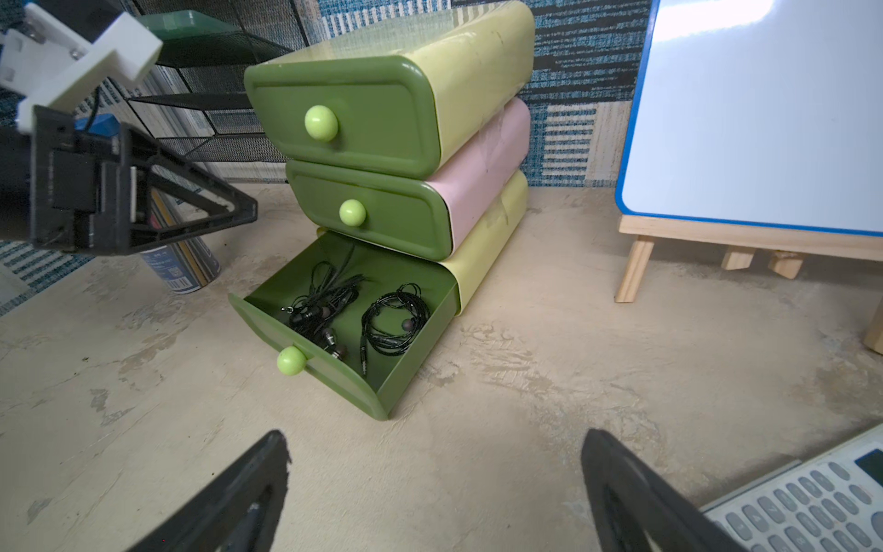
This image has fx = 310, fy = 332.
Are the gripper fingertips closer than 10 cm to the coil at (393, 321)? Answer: Nope
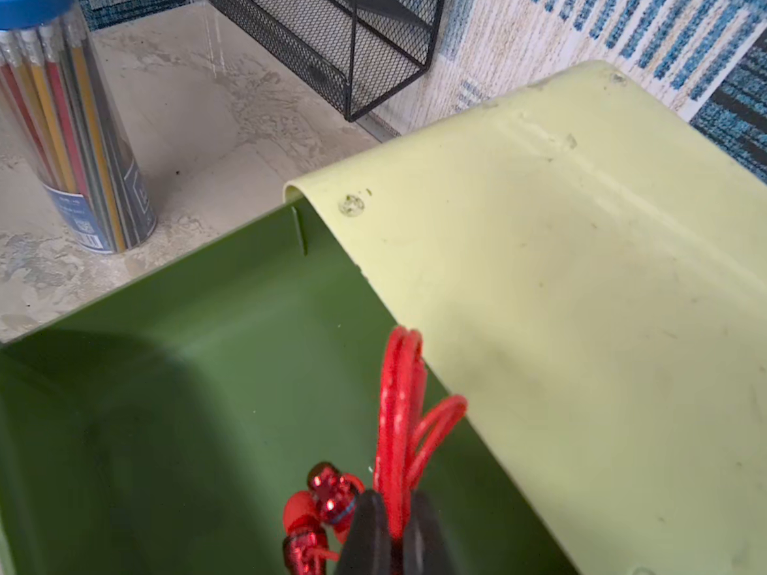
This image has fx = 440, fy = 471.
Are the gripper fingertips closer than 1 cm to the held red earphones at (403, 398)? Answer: Nope
